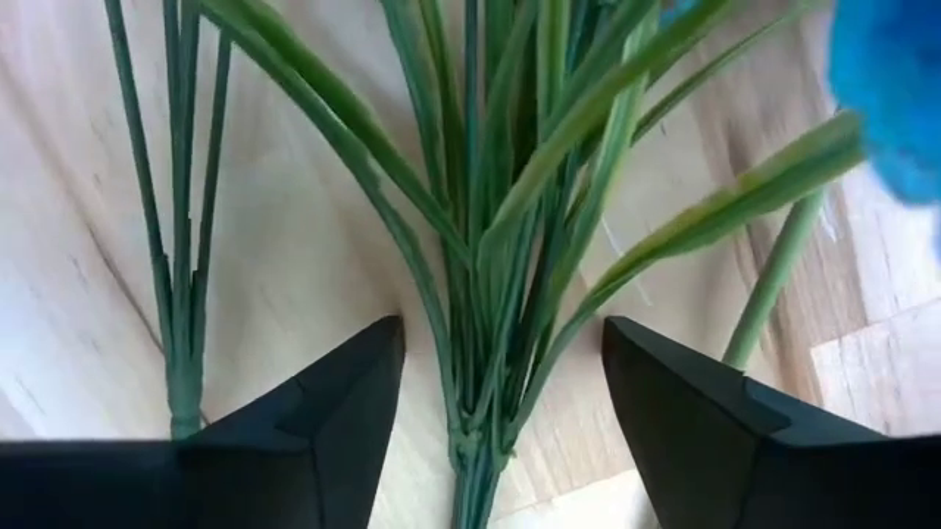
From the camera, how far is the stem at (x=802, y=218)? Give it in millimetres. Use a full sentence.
The depth of the stem at (x=802, y=218) is 100 millimeters.
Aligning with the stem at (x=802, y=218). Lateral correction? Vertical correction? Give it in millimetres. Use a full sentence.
Centering the claw on the stem at (x=802, y=218) means moving it 60 millimeters right and 29 millimeters up.
